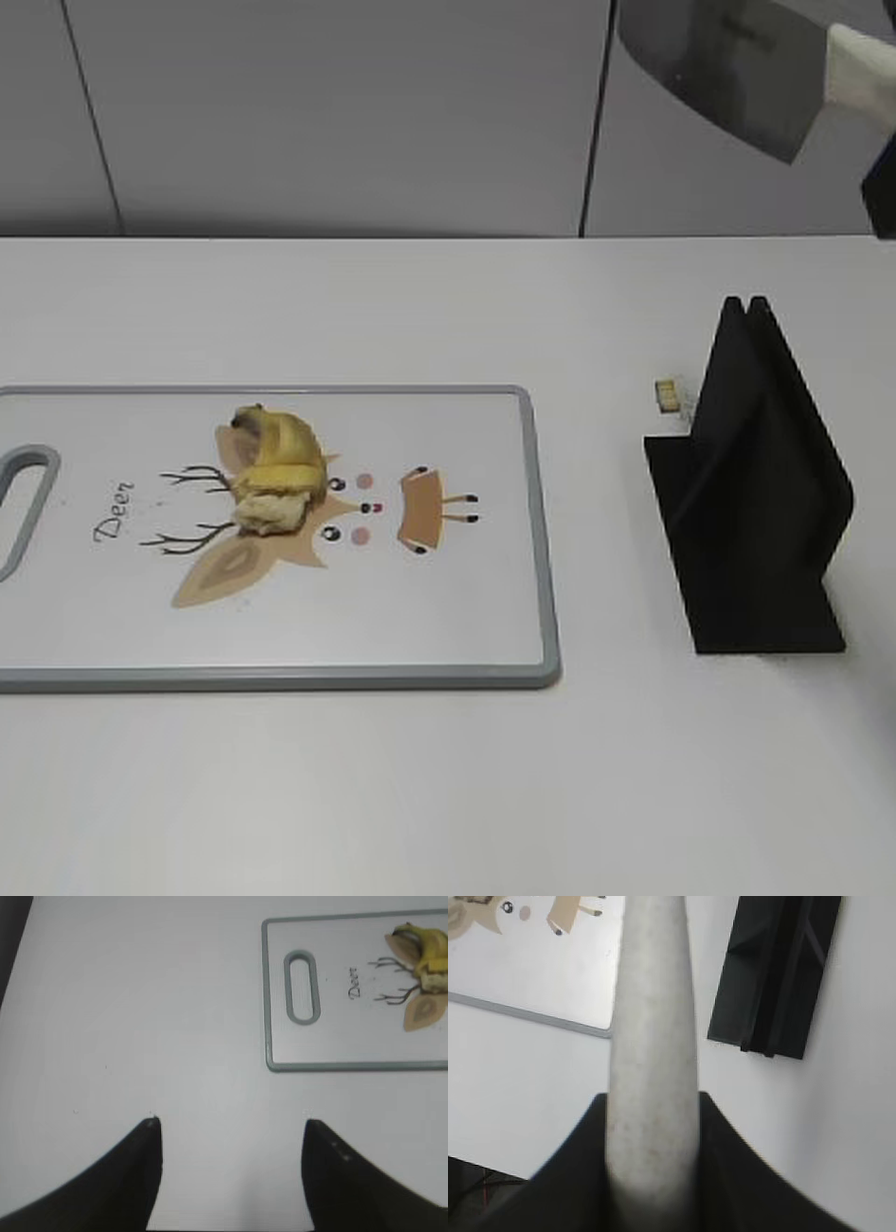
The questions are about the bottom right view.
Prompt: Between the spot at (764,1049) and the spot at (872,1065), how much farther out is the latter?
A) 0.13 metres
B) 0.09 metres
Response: B) 0.09 metres

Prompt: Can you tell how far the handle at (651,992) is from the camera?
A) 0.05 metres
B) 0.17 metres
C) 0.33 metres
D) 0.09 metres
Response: D) 0.09 metres

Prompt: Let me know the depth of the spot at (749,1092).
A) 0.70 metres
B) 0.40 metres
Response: B) 0.40 metres

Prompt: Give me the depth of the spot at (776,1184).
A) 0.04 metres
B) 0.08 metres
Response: B) 0.08 metres

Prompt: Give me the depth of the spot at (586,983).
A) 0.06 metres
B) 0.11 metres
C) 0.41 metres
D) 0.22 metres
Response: C) 0.41 metres

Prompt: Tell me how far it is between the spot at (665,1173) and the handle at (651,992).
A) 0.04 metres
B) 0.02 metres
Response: A) 0.04 metres

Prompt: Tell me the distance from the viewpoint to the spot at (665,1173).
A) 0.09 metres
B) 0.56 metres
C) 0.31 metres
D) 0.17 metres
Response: A) 0.09 metres

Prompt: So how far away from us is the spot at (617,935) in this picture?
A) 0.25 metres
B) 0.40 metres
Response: B) 0.40 metres

